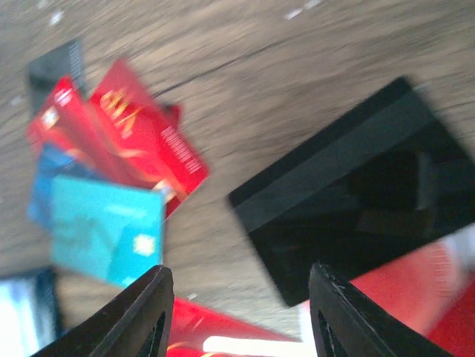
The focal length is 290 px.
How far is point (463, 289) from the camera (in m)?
0.09
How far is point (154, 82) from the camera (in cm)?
14.7
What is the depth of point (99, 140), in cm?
16.1
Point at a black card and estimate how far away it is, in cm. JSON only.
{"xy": [63, 61], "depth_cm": 17.6}
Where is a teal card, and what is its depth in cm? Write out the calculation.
Pixel: (106, 223)
Opposite edges: (98, 277), (113, 184)
Size in pixels = sqrt((113 - 98)^2 + (277 - 184)^2) = 94 px
Real size: about 5.5 cm
Distance = focal length * real size / size in pixels = 290 * 5.5 / 94 = 17.0 cm
